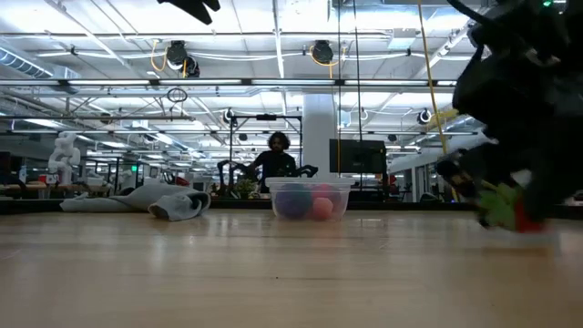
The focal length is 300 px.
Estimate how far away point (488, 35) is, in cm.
28.6
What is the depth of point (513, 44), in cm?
27.6
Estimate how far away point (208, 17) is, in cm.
47.6
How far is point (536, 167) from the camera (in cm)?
21.8
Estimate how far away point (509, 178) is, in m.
0.268
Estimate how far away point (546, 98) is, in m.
0.241
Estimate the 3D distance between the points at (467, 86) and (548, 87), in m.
0.061
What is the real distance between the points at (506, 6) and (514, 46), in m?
0.038
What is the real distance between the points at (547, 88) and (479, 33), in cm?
8.6
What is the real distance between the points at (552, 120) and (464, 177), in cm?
11.1
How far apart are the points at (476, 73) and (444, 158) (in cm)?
9.3
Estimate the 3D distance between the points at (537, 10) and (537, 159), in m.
0.141
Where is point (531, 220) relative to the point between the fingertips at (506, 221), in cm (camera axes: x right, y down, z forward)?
0.5, -0.4, -1.6
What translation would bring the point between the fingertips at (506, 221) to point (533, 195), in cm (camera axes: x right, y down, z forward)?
0.9, -2.1, -1.3
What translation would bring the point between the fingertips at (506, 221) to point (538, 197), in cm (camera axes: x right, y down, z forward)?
1.2, -2.0, -1.4
